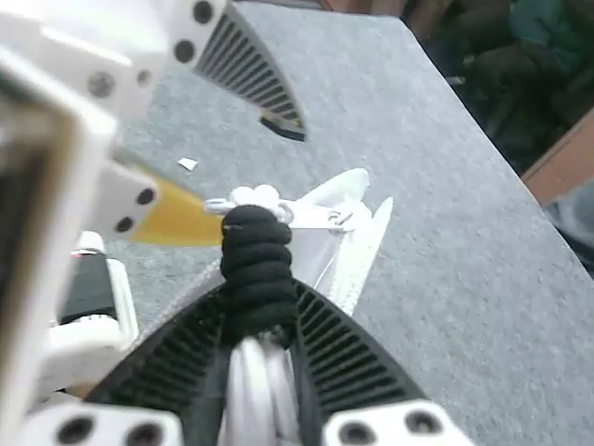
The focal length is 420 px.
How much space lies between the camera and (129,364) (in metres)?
0.086

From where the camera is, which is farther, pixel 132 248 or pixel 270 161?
pixel 270 161

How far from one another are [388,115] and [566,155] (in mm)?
780

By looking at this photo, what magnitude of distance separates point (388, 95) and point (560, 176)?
0.778 m

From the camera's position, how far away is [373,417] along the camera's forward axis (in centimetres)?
7.6

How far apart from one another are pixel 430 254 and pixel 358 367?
351mm

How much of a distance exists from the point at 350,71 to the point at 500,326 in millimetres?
362

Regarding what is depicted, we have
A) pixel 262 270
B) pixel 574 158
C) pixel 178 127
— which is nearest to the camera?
pixel 262 270

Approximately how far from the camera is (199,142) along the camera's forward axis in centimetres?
42.9

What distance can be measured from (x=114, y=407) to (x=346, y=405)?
0.137 feet

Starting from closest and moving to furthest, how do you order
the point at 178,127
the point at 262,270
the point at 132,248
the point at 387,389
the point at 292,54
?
the point at 387,389
the point at 262,270
the point at 132,248
the point at 178,127
the point at 292,54

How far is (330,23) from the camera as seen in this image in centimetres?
62.5

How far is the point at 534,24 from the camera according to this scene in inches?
54.00

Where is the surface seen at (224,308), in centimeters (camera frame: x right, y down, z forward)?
(-1.8, 2.2, 10.9)

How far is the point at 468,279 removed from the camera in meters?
0.419

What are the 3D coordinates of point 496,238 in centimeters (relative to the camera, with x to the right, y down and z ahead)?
(21.4, 1.6, 46.2)

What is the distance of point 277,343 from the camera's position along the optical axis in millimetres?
104

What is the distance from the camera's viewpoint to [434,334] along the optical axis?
37.4cm

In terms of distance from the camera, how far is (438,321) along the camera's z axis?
0.382 m

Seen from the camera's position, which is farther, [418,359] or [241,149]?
[241,149]

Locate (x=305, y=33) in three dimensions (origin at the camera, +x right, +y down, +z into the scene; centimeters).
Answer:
(1.2, -26.5, 59.6)

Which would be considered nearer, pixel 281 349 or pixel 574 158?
pixel 281 349

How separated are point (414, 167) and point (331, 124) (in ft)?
0.353
